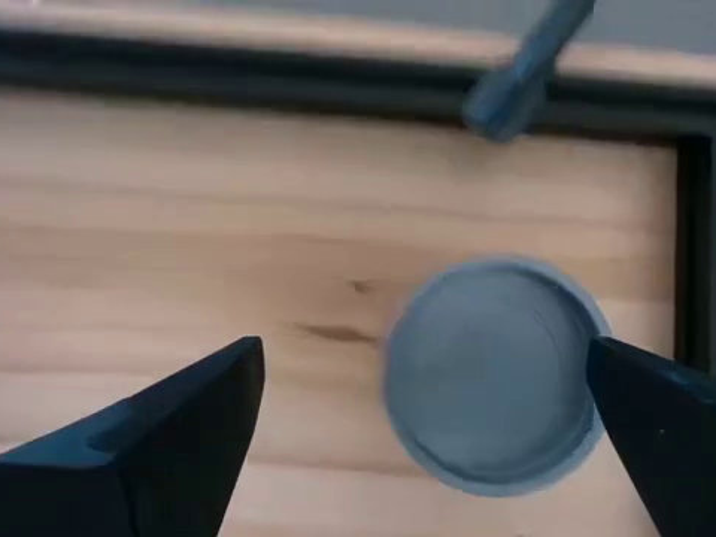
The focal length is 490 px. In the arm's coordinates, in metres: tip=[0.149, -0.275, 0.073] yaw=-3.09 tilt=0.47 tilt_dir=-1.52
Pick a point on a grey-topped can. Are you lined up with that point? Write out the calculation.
Grey-topped can: pixel (494, 375)
Going straight down, the gripper lands at: (420, 347)
Offset right in the picture ≈ 0.022 m
Offset up in the picture ≈ -0.008 m
Picture right, in the arm's axes = (cos(yaw), sin(yaw)) = (cos(-3.09), sin(-3.09)) = (-0.999, -0.052)
Picture up, in the arm's axes = (-sin(yaw), cos(yaw)) = (0.052, -0.999)
Move = offset right × picture right + offset up × picture up = 0.022 × (-0.999, -0.052) + (-0.008) × (0.052, -0.999) = (-0.022, 0.007) m
Target = tip + move = (0.149, -0.275) + (-0.022, 0.007) = (0.127, -0.268) m
Distance to move = √((-0.022)² + 0.007²) = 0.023 m
Lined up (within 0.02 m)? 0.023 ≥ 0.02, so no
